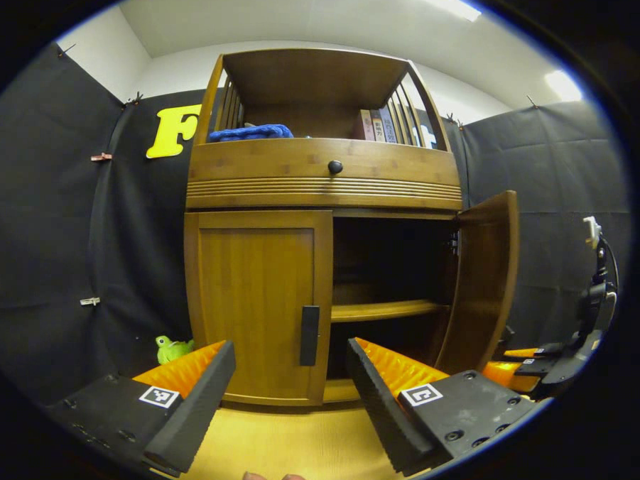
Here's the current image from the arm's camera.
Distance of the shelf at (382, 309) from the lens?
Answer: 43.9 cm.
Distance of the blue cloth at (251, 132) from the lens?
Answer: 42.5 cm.
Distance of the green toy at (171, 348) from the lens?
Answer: 46.9 cm.
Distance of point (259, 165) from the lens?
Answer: 38.7 cm.
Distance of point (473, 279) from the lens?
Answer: 34.0 cm.
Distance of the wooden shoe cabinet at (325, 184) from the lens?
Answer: 39.7 cm.
